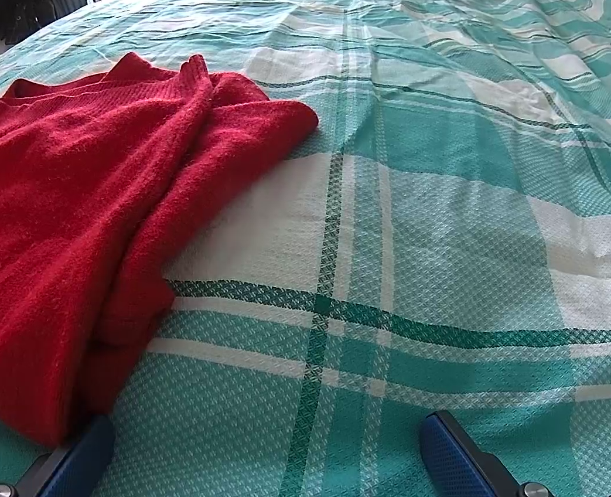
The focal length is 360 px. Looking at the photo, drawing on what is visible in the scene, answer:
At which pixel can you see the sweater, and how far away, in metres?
(13, 236), 0.112 metres

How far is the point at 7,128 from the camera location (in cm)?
19.0

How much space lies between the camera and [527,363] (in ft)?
0.307

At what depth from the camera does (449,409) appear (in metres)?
0.085

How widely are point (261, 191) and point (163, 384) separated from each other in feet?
0.275

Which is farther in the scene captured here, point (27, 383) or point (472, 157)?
point (472, 157)

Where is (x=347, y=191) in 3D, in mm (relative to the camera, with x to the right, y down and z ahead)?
(17, -23, 143)

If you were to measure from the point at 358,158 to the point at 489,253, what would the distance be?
70 millimetres

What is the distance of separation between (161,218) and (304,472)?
0.292 ft

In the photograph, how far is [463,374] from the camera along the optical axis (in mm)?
92

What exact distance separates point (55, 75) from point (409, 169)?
374mm

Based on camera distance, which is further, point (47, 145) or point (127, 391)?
point (47, 145)

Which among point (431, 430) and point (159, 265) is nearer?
point (431, 430)

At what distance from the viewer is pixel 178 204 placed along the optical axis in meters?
0.119

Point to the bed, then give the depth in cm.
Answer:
(435, 236), 12.8 cm

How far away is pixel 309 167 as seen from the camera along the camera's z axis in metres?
0.154

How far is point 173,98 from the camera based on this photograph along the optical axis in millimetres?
190

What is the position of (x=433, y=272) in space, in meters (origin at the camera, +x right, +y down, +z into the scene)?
(0.043, 0.007, 0.117)

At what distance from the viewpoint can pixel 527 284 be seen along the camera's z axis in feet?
0.377
